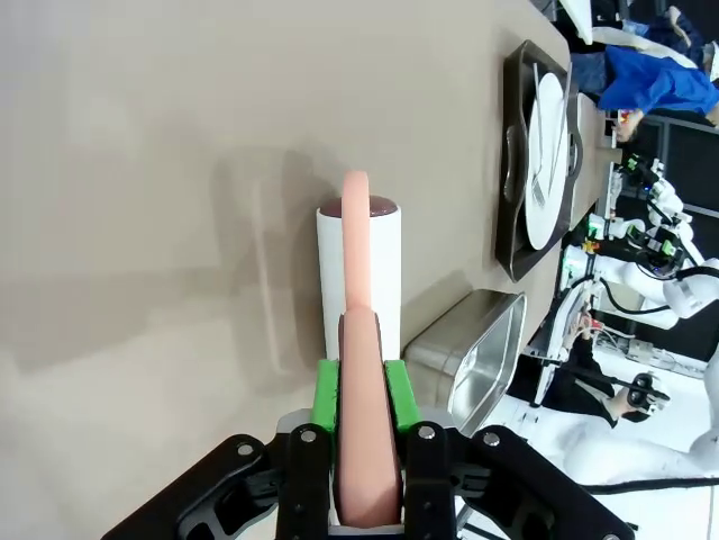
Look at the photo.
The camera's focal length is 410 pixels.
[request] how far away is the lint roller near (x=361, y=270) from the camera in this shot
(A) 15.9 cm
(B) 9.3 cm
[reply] A
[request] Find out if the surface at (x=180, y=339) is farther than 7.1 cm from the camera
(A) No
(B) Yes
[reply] B
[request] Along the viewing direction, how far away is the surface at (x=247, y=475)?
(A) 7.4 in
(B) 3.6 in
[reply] B
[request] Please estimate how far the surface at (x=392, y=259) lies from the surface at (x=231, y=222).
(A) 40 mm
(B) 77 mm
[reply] B
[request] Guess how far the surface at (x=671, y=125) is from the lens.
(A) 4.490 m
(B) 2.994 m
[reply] B
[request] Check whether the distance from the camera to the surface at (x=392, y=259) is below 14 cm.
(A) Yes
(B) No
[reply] B
